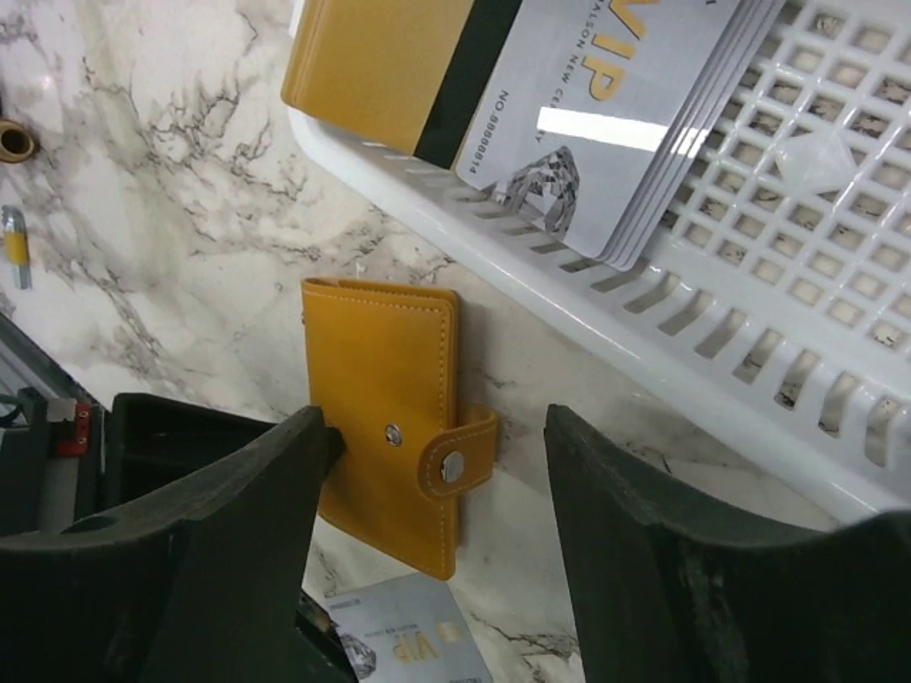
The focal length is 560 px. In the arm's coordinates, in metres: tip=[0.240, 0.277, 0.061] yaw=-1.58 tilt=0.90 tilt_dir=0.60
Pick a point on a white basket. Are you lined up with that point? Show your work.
White basket: at (763, 319)
Going straight down, the gripper lands at: (524, 383)
Error right in the image ≈ 0.071 m
Error up in the image ≈ 0.027 m
Image right, in the arm's axes = (cos(yaw), sin(yaw)) = (cos(-1.58), sin(-1.58)) = (-0.009, -1.000)
Image up, in the arm's axes = (-sin(yaw), cos(yaw)) = (1.000, -0.009)
Move = error right × image right + error up × image up = 0.071 × (-0.009, -1.000) + 0.027 × (1.000, -0.009) = (0.026, -0.071) m
Target = tip + move = (0.240, 0.277) + (0.026, -0.071) = (0.266, 0.206) m
Distance to move = √(0.026² + (-0.071)²) = 0.076 m
Lined up (within 0.02 m)? 0.076 ≥ 0.02, so no
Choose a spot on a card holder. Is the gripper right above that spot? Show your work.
Card holder: at (380, 337)
Going straight down, the gripper lands at: (524, 383)
Error right in the image ≈ -0.045 m
Error up in the image ≈ 0.015 m
Image right, in the arm's axes = (cos(yaw), sin(yaw)) = (cos(-1.58), sin(-1.58)) = (-0.009, -1.000)
Image up, in the arm's axes = (-sin(yaw), cos(yaw)) = (1.000, -0.009)
Move = error right × image right + error up × image up = -0.045 × (-0.009, -1.000) + 0.015 × (1.000, -0.009) = (0.015, 0.045) m
Target = tip + move = (0.240, 0.277) + (0.015, 0.045) = (0.255, 0.322) m
Distance to move = √(0.015² + 0.045²) = 0.047 m
Lined up (within 0.02 m)? 0.047 ≥ 0.02, so no
